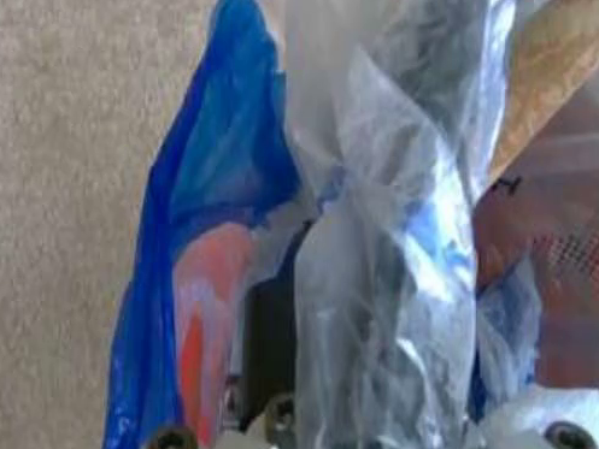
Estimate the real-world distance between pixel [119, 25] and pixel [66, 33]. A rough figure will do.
About 40 mm.
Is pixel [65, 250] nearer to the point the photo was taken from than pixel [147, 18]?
Yes.
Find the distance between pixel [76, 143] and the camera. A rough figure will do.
About 420 mm.
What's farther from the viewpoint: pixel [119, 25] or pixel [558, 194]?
Pixel [119, 25].
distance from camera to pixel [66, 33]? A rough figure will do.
About 432 mm.
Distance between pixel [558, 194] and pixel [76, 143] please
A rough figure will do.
About 319 mm.
